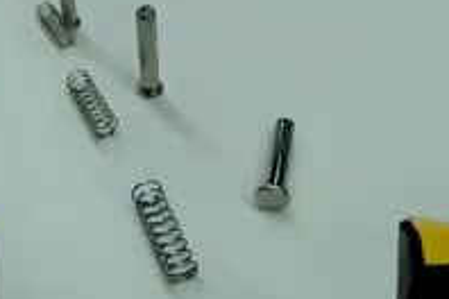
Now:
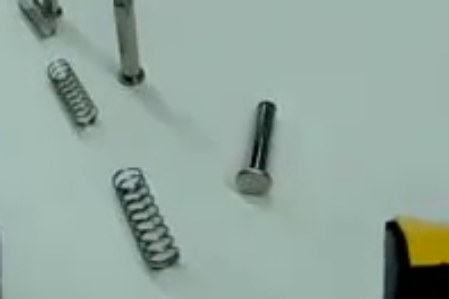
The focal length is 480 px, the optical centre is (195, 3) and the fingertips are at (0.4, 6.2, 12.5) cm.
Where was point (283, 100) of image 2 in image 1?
[300, 118]
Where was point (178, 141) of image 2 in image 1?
[196, 155]
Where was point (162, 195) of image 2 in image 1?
[180, 209]
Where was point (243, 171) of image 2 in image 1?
[262, 187]
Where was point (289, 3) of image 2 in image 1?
[305, 20]
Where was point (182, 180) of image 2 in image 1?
[200, 194]
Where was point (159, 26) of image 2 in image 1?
[177, 39]
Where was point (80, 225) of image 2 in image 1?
[96, 236]
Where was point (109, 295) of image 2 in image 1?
out of view
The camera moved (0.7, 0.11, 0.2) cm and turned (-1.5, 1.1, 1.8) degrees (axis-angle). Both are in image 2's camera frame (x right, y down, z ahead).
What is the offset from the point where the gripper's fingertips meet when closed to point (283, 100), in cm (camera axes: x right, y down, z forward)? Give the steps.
Match in image 1: (300, 118)
Lens distortion: too large to triangulate
Depth ≈ 27.5 cm
Right of the camera ≈ 5.2 cm
Down from the camera ≈ 5.7 cm
Offset = (right, down, depth) - fingertips = (5.2, 5.7, 27.5) - (0.4, 6.2, 12.5) = (4.8, -0.5, 15.0) cm
Is that point where the fingertips would close? no
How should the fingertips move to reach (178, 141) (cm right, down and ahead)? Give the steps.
Match in image 1: (196, 155)
Lens distortion: too large to triangulate
Depth ≈ 25.0 cm
Right of the camera ≈ -0.9 cm
Down from the camera ≈ 7.4 cm
Offset = (right, down, depth) - fingertips = (-0.9, 7.4, 25.0) - (0.4, 6.2, 12.5) = (-1.3, 1.2, 12.5) cm
Is that point where the fingertips would close? no
